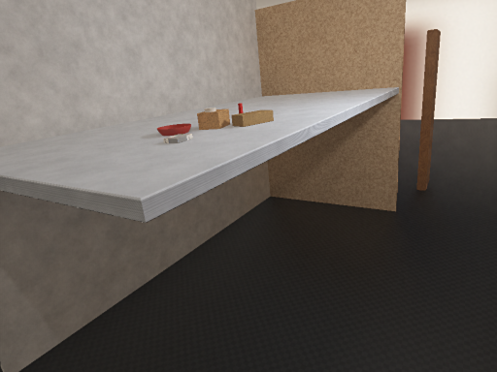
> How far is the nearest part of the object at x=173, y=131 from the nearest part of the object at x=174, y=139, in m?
0.055 m
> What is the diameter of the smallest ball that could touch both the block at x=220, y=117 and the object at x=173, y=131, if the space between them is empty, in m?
0.018 m
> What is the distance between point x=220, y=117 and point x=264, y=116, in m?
0.112 m
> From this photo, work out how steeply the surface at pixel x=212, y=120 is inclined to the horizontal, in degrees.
90 deg
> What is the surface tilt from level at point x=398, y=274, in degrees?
0 deg
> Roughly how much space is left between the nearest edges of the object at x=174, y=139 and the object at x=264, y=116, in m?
0.149 m
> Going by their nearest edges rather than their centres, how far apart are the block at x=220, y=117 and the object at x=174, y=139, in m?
0.115 m
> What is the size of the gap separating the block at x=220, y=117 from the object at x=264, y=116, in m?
0.019 m
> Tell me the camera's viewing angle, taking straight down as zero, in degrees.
72 deg
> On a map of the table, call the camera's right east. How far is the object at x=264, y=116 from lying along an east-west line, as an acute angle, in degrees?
36 deg
